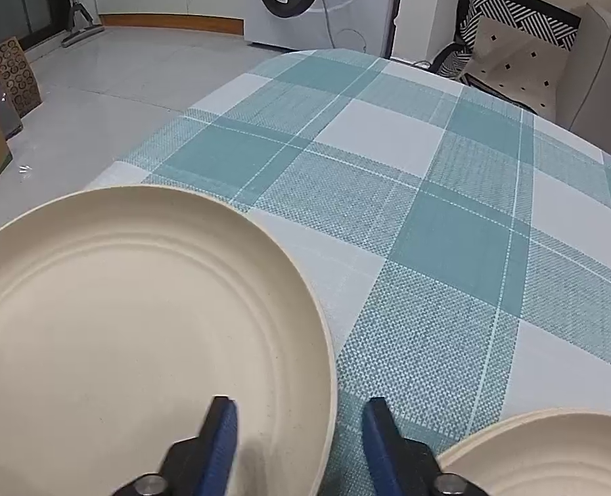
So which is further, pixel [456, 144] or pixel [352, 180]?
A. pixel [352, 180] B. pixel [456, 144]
B
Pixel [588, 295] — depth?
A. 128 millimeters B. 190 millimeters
B
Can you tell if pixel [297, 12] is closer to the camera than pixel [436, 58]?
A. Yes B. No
A
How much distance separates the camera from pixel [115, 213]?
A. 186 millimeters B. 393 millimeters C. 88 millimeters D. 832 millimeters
A
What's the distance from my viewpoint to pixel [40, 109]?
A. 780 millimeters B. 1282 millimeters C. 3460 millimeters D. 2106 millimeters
B
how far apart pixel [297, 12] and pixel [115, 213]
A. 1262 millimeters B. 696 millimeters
A
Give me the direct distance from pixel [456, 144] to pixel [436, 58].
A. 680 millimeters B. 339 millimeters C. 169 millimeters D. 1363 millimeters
D
